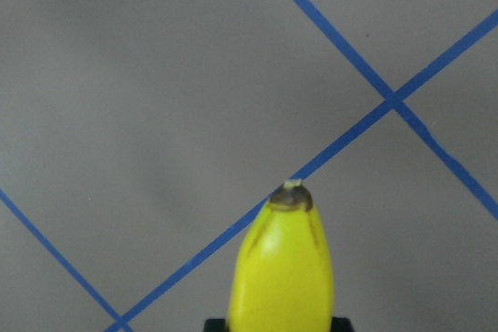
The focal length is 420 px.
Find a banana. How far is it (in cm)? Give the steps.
Position in the image: (283, 280)
Edge pixels: (238, 255), (329, 255)
Span in pixels = 329 - 238 = 91 px
True span ~ 3.2 cm
Distance from the camera = focal length * true span / span in pixels = 420 * 3.2 / 91 = 14.8 cm
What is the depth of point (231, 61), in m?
0.393
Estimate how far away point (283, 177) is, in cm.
40.4
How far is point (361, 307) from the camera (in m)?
0.412
